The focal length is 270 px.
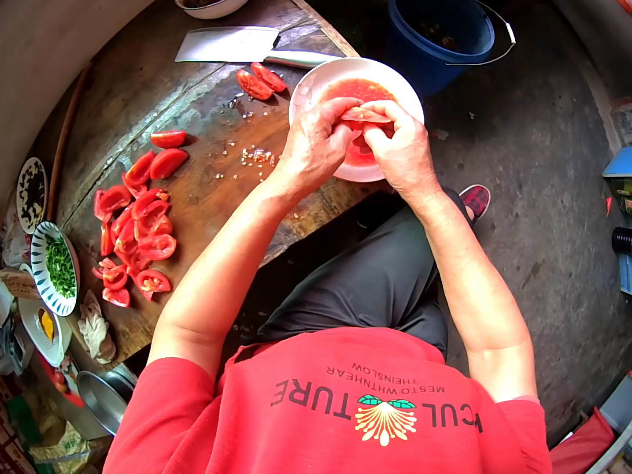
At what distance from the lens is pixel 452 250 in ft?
0.825

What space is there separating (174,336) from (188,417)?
0.303 ft

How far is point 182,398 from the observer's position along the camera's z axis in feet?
0.581

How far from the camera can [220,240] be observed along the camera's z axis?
0.259 m

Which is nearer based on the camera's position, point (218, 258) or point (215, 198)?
point (218, 258)

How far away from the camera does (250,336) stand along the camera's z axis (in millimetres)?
384

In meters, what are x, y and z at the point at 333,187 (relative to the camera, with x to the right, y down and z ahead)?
(0.024, -0.070, 0.378)

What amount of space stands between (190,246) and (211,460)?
0.326 metres

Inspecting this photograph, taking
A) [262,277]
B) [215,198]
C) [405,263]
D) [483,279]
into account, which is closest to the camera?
[483,279]

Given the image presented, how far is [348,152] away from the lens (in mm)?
359

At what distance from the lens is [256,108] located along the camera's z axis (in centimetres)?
36.5

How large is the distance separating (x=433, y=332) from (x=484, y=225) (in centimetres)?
78.9

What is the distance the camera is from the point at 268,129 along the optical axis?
37.2cm

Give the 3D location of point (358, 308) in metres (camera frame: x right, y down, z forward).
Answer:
(0.057, 0.096, 0.354)

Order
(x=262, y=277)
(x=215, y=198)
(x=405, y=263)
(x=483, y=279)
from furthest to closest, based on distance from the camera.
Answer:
(x=262, y=277)
(x=215, y=198)
(x=405, y=263)
(x=483, y=279)

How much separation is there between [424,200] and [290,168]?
5.33 inches

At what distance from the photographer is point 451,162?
3.016ft

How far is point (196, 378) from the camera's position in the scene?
0.678 ft

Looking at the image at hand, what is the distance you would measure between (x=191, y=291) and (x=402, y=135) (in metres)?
0.262

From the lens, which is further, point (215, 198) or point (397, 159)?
point (215, 198)

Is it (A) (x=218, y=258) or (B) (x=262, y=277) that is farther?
(B) (x=262, y=277)

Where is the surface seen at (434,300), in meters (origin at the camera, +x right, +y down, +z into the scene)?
(0.182, 0.097, 0.383)

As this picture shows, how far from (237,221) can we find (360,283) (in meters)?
0.184
